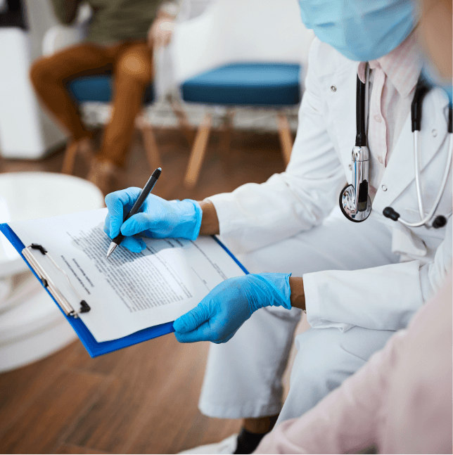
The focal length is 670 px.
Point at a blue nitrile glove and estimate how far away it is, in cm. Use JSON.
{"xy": [232, 306], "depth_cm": 88.9}
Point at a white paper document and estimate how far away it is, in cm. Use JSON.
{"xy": [125, 272], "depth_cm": 89.0}
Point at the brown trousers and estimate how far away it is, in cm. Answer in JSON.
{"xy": [96, 62], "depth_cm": 232.6}
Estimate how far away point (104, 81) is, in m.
2.27
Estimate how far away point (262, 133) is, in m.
3.00
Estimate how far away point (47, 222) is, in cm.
93.1
